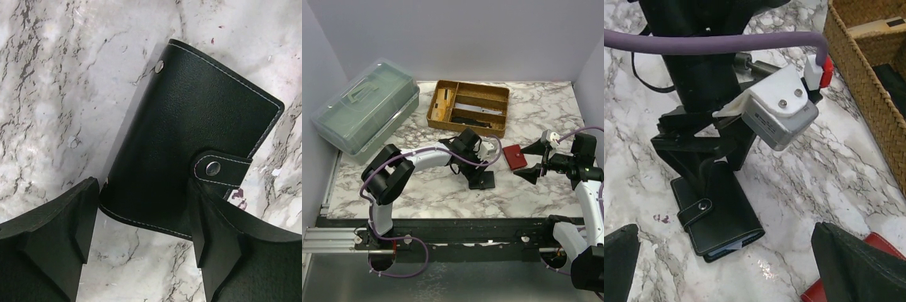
How far are the tips of the gripper jaws from the credit cards at <735, 246>?
1. 60.7cm
2. 41.0cm
3. 27.7cm
4. 18.8cm
Answer: 4. 18.8cm
